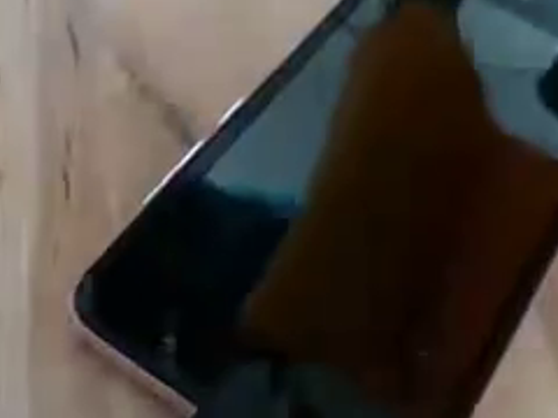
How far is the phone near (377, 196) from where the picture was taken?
14.9 cm

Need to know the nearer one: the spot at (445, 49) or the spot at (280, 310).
the spot at (280, 310)

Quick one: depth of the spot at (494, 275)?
14.4 cm

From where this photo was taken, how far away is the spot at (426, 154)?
15.7 cm

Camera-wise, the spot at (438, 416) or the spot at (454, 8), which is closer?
the spot at (438, 416)

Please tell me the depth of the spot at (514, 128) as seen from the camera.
16.5 cm

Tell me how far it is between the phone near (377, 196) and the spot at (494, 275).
2.6 cm

